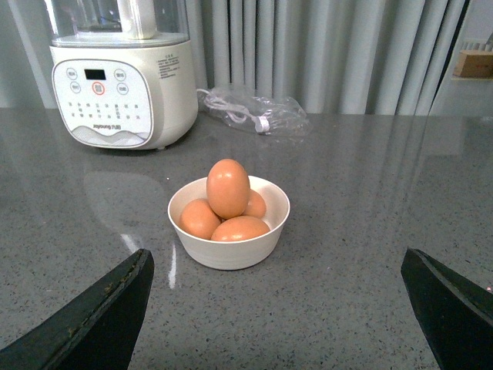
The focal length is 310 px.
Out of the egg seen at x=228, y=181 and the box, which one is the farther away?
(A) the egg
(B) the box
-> B
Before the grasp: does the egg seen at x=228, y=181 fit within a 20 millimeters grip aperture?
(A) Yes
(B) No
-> B
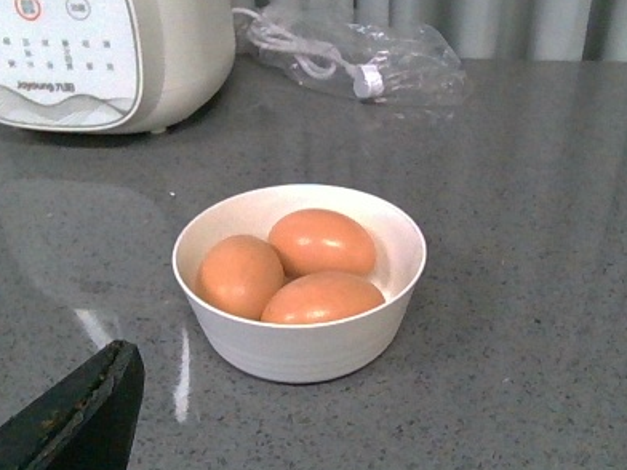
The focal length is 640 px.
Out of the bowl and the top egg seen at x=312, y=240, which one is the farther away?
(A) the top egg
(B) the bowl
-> A
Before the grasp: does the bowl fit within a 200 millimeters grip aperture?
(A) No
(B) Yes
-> B
